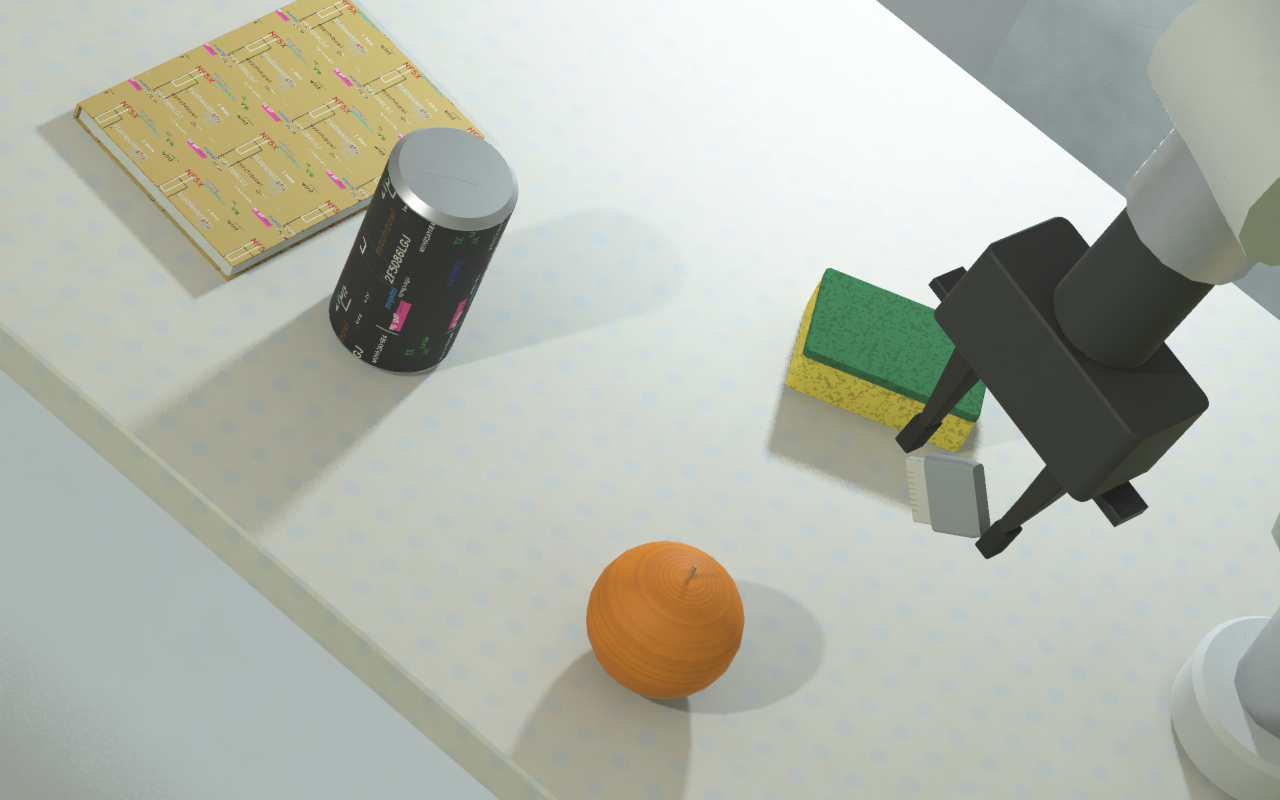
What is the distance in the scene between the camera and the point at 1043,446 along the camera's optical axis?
1.710 meters

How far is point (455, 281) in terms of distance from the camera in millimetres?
2036

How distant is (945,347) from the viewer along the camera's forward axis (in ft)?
7.147

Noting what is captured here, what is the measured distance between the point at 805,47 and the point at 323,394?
0.417 meters

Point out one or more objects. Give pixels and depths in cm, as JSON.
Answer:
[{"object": "can", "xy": [422, 249], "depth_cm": 201.5}]

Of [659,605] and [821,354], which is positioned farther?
[821,354]

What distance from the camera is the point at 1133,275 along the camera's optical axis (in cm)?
165.1

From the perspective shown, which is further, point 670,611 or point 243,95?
point 243,95

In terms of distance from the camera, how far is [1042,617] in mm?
2127

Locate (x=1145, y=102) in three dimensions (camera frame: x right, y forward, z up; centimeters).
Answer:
(41.8, 342.5, 24.6)

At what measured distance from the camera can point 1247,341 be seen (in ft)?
7.555

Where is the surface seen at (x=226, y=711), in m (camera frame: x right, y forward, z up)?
(-0.290, 2.909, -0.219)

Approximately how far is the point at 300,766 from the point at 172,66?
33.83 inches

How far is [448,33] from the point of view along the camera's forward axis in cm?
225.3

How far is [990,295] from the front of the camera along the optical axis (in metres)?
1.706

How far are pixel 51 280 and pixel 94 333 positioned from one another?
0.122 ft

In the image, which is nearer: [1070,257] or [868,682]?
[1070,257]

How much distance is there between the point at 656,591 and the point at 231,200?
32.3 cm
